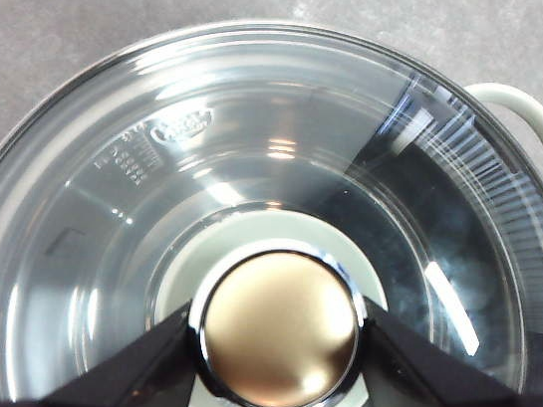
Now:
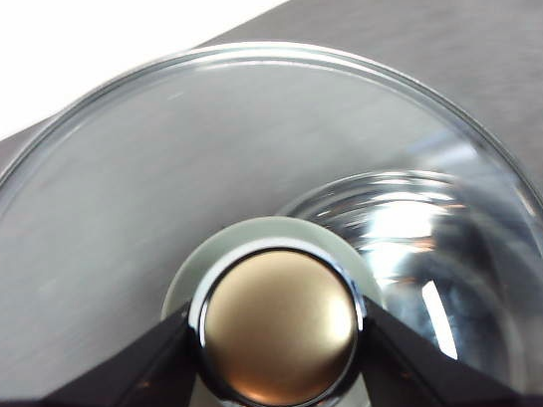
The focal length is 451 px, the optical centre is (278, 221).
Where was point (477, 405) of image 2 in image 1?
on the gripper
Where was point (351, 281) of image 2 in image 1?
moved
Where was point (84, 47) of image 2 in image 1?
out of view
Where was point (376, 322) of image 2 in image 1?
on the gripper
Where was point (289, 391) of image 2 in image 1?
moved
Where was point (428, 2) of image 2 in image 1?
out of view
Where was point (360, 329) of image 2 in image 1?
moved
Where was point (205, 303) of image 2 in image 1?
moved
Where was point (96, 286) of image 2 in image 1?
out of view
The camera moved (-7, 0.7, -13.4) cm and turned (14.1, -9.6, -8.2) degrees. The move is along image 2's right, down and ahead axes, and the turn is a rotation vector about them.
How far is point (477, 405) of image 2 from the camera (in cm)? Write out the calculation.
Match in image 1: it moves with the camera, so can't triangulate
Depth by eye ≈ 6.8 cm
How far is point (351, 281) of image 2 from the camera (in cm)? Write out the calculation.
Match in image 1: it moved, so can't triangulate
Depth by eye ≈ 11.2 cm
